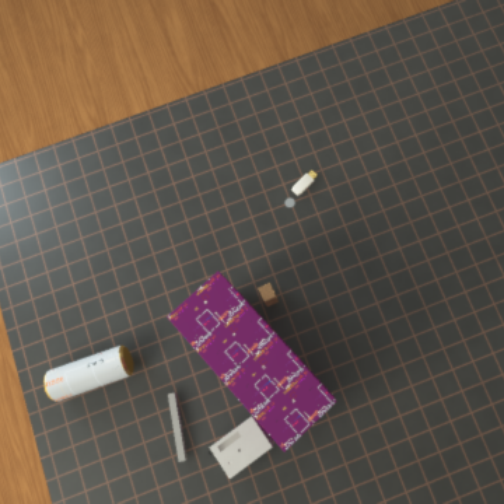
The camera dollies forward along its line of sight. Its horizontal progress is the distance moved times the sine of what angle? 14°
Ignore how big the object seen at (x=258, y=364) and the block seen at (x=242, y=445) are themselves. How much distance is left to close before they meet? 21 mm
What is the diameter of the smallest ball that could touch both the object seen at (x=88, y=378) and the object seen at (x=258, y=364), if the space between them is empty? 117 mm
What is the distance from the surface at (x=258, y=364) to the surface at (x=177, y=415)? 244 mm
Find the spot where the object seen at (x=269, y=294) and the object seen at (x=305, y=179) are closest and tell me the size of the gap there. 176 mm
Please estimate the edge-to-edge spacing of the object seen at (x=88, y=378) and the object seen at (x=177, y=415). 69 mm
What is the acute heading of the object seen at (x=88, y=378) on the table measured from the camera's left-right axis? 18°
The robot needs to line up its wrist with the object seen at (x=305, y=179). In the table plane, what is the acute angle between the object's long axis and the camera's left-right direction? 45°
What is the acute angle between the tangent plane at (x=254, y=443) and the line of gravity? 90°
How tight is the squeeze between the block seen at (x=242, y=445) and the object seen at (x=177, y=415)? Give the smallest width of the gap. 48 mm
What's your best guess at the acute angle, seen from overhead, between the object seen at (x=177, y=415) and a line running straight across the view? 79°
